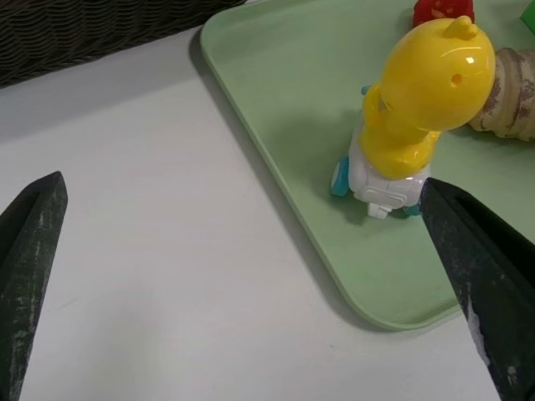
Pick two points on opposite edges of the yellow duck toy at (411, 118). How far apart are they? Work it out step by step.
Actual size ≈ 11.0 cm
Endpoints: (362, 200), (471, 21)
Size in pixels = √((471 - 362)² + (200 - 21)²) = 210 px
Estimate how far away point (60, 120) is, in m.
0.33
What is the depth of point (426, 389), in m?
0.26
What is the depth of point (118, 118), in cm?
33.5
